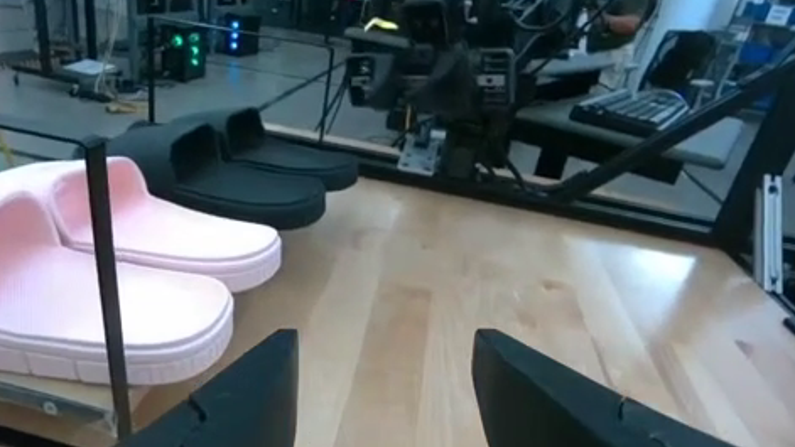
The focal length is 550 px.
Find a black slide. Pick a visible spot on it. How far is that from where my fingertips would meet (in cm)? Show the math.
Where the fingertips would meet: pixel (392, 358), depth ≈ 11.0 cm
Black slide: pixel (220, 188), depth ≈ 46.3 cm
Ahead = object depth - fingertip depth = 46.3 - 11.0 = 35.3 cm
Right of the fingertips ≈ -11.3 cm
Down from the fingertips ≈ -8.3 cm
Total distance = √(ahead² + right² + down²) = √(35.3² + (-11.3)² + (-8.3)²) = 38.0 cm
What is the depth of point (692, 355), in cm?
47.1
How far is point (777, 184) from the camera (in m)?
0.654
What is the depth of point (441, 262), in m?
0.561
